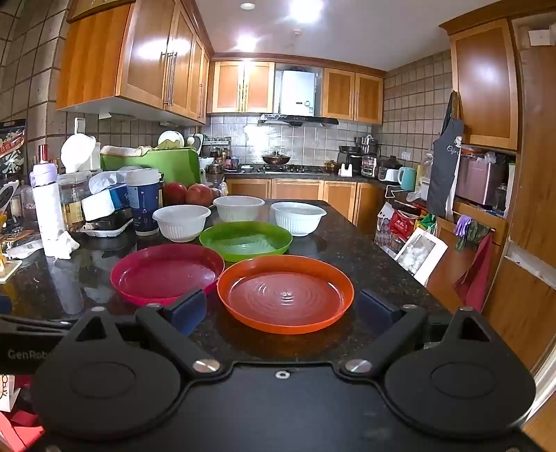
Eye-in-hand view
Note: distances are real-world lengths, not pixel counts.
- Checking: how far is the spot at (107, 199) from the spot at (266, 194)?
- It comes to 2.51 meters.
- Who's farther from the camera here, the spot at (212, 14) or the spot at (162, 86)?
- Farther: the spot at (212, 14)
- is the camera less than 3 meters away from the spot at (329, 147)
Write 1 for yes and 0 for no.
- 0
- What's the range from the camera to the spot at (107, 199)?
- That's 0.52 meters.
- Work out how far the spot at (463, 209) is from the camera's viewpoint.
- The spot at (463, 209) sits about 1.45 meters away.
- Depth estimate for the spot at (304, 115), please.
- Somewhere near 2.94 meters.
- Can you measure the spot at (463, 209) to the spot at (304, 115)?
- 2.18 meters
